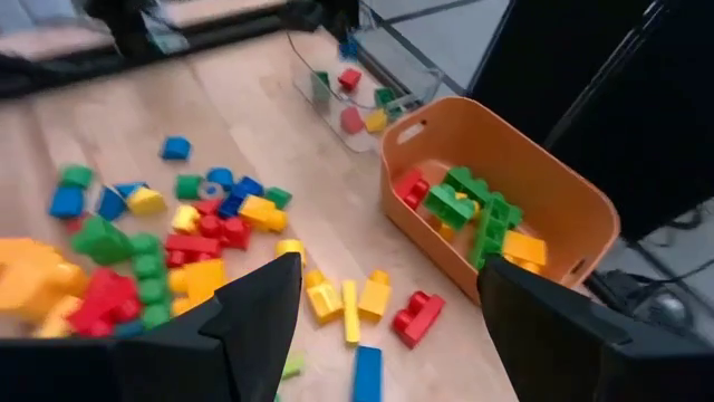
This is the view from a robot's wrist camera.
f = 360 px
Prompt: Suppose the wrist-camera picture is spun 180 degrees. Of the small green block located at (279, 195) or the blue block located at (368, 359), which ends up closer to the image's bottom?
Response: the small green block

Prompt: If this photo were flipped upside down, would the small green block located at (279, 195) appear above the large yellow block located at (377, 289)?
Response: no

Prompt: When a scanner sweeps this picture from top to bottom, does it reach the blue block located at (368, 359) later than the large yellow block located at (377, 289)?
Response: yes

